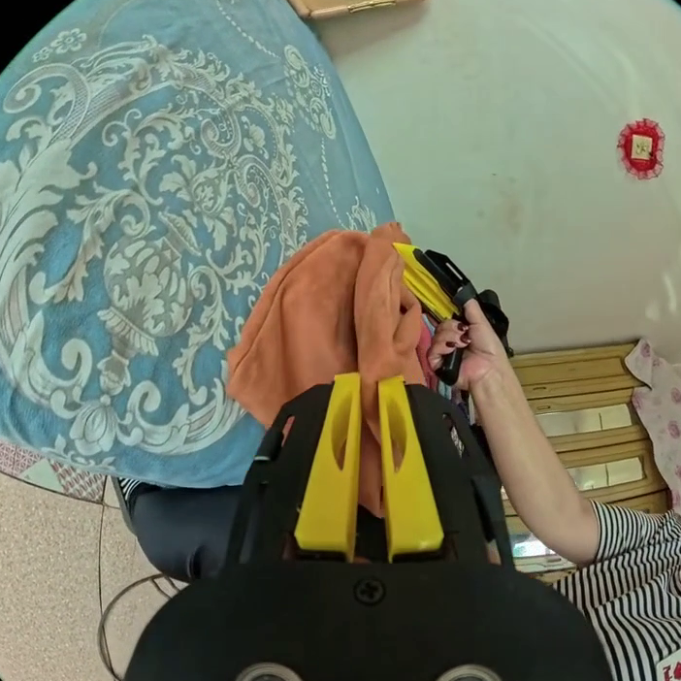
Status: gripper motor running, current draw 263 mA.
How far apart, point to point, are the point at 589,426 and the point at 142,293? Reply in plain English.
Answer: Roughly 242.3 cm in a straight line.
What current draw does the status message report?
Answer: The reported current draw is 263 mA.
How far into the scene is the point at 462,211, counting from the camera? Reply in plain English.
Answer: 112.6 cm, roughly.
what is distance of the point at 589,426 to the camera
Reply in plain English.
Answer: That's 140.7 cm.
Would the point at 142,293 be farther from the viewpoint than the point at 555,256? Reply YES or NO.
Answer: NO
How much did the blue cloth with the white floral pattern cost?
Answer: I can't tell its price from the photo.
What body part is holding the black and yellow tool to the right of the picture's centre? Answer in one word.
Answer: Hand
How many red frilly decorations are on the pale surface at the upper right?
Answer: Just one.
